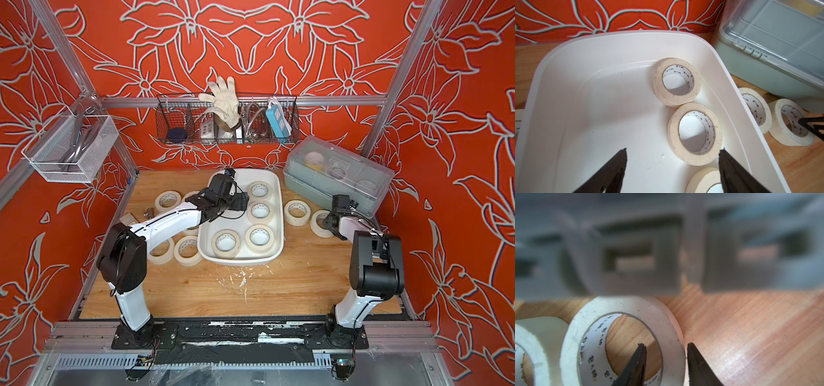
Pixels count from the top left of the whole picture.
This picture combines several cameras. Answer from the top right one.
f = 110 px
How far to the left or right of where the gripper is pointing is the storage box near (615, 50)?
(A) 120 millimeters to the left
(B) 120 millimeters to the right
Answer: (A)
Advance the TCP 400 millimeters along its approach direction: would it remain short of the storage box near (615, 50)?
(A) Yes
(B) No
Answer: (B)
